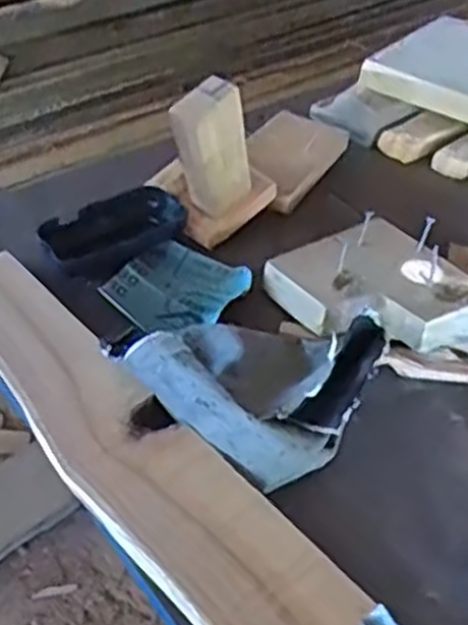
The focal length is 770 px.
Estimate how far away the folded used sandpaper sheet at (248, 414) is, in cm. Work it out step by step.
Edge pixels: (109, 355), (385, 337)
Actual span ≈ 15.9 cm
Apparent span = √((385 - 109)² + (355 - 337)²) = 277 px
Depth = focal length · actual span / apparent span = 770 · 15.9 / 277 = 44.2 cm
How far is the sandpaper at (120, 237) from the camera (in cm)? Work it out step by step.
Edge pixels: (51, 258), (184, 207)
Actual span ≈ 10.3 cm
Apparent span = √((184 - 51)² + (258 - 207)²) = 142 px
Depth = focal length · actual span / apparent span = 770 · 10.3 / 142 = 55.9 cm
